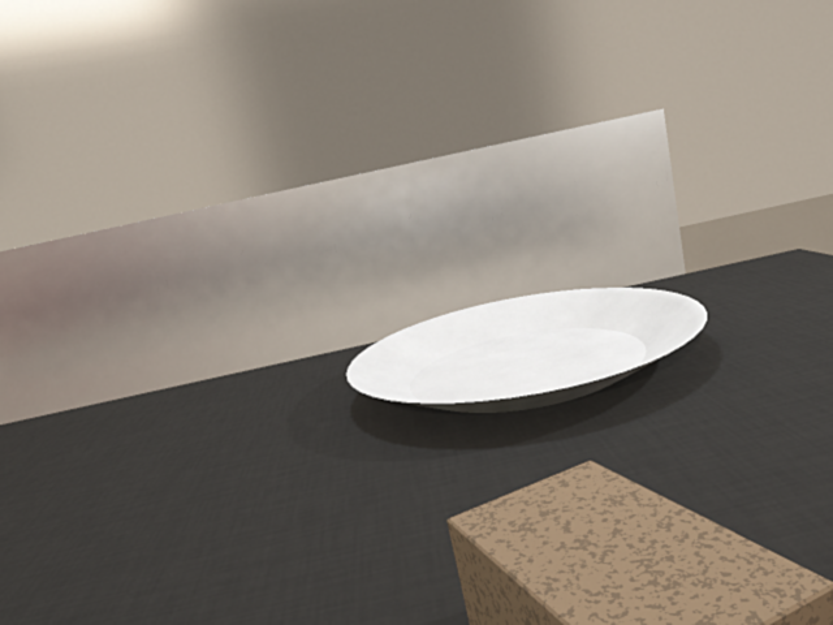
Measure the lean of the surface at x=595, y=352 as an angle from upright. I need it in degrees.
90
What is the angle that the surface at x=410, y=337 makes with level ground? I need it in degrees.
29
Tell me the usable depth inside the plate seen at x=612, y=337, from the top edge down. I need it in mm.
22
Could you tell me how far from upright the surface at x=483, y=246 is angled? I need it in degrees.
0
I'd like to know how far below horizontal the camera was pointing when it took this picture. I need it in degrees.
12
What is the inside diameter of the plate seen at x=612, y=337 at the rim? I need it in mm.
252
